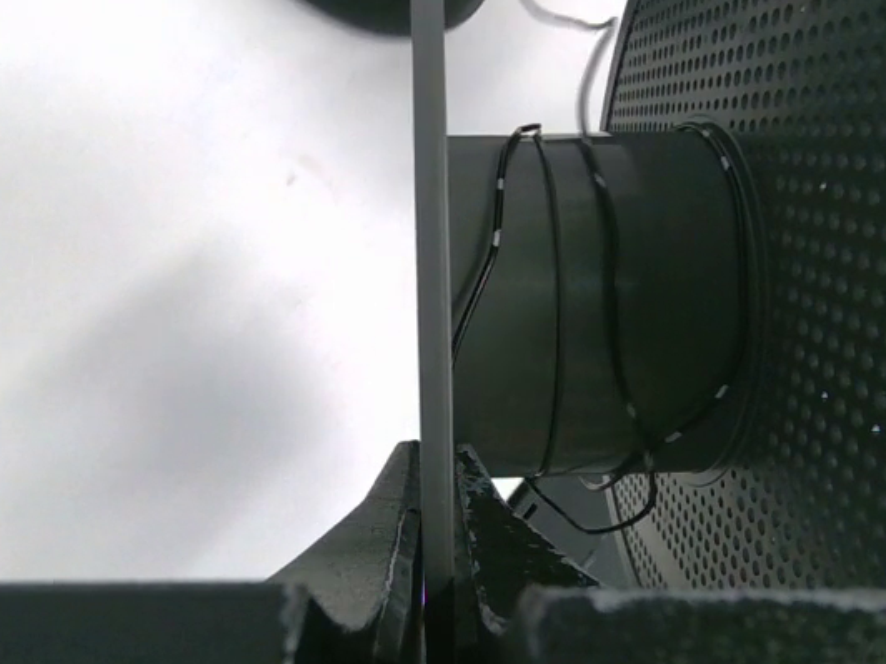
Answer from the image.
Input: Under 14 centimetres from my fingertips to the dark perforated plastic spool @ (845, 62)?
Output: Yep.
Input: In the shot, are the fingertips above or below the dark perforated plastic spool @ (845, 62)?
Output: Below.
